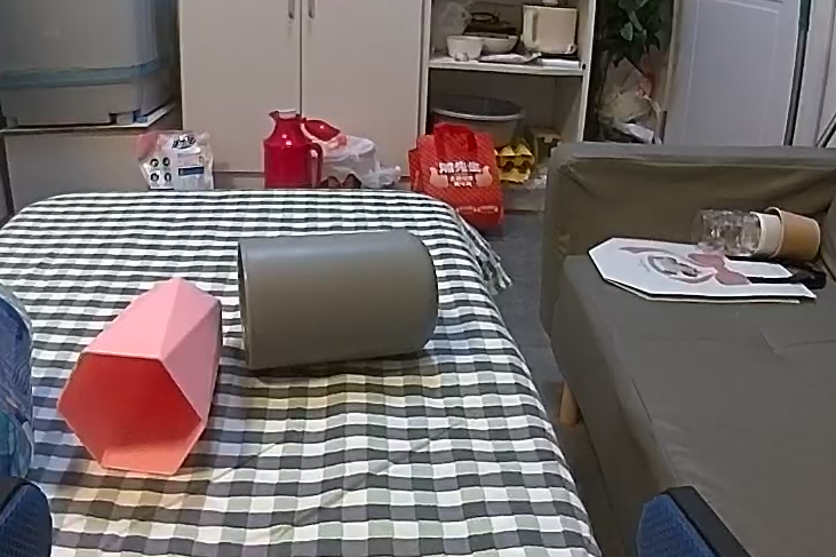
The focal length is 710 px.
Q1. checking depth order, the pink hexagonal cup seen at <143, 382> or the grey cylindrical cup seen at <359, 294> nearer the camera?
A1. The pink hexagonal cup

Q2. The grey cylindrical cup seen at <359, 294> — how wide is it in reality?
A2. 6.8 centimeters

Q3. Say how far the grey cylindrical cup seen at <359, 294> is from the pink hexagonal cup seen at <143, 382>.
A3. 12.5 centimeters

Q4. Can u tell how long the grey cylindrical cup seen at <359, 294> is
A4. 10.5 centimeters

